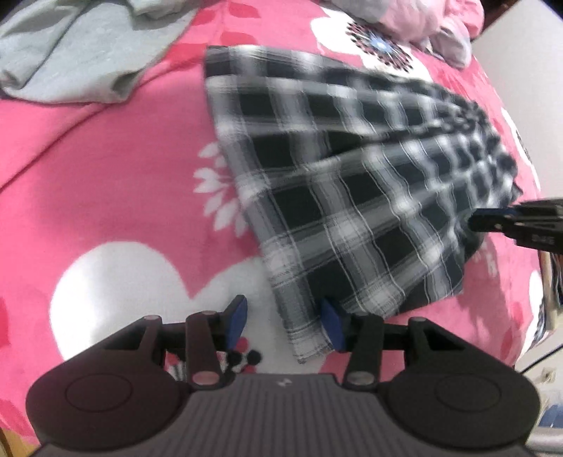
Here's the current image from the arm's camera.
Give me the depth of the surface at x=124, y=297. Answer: 0.141 meters
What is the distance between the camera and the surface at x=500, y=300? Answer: 0.258 meters
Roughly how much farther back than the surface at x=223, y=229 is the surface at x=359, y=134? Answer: 0.045 meters
